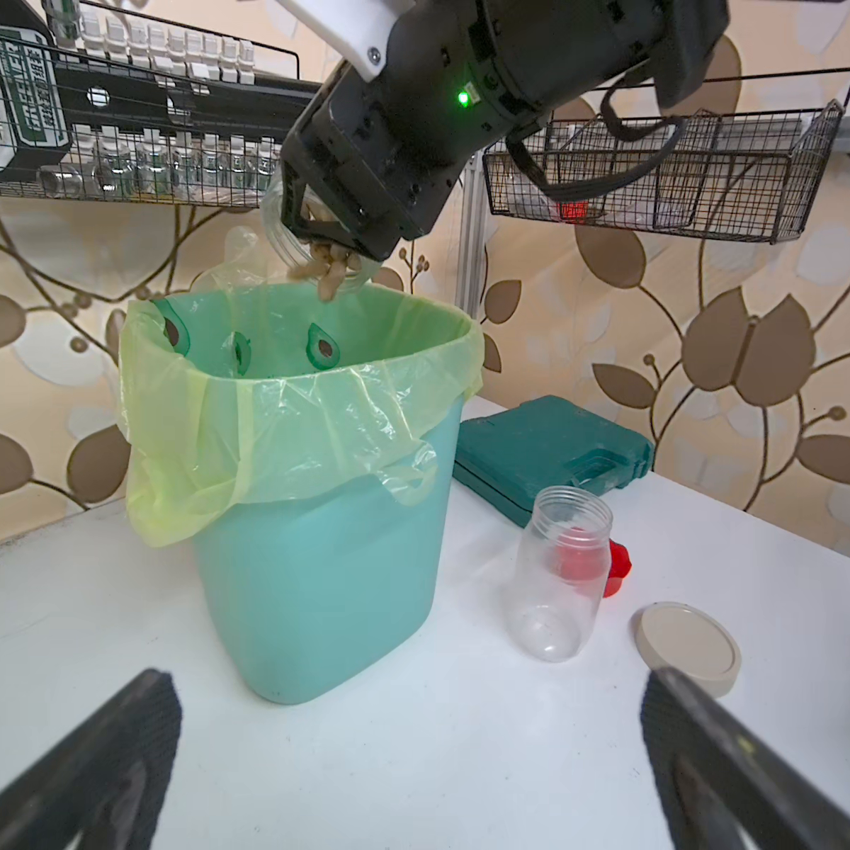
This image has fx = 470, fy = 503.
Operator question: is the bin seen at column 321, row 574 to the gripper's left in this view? Yes
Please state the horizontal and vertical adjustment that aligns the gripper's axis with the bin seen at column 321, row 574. 5.9 centimeters left, then 13.5 centimeters down
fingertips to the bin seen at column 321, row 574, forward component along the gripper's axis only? 17.3 centimeters
